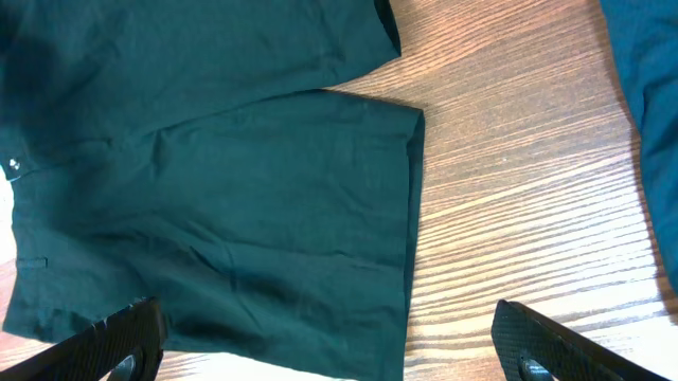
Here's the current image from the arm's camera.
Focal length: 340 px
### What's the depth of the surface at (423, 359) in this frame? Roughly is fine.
34 cm

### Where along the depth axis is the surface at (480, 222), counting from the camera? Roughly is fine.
31 cm

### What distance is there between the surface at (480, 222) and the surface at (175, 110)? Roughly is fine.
32 cm

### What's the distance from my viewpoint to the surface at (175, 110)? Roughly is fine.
36 cm

